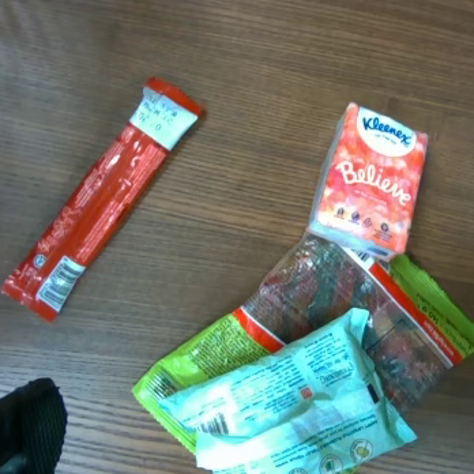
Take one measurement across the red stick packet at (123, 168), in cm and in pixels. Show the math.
Actual span ≈ 15.2 cm
Edges: (26, 305), (179, 90)
Span in pixels = sqrt((179 - 26)^2 + (305 - 90)^2) = 264 px
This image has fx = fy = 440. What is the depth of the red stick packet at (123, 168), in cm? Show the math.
Depth = focal length * actual span / span in pixels = 440 * 15.2 / 264 = 25.3 cm
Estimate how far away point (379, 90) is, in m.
0.270
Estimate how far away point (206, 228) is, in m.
0.266
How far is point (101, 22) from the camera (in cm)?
24.7
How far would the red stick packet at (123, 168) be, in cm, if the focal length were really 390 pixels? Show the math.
Depth = focal length * actual span / span in pixels = 390 * 15.2 / 264 = 22.5 cm
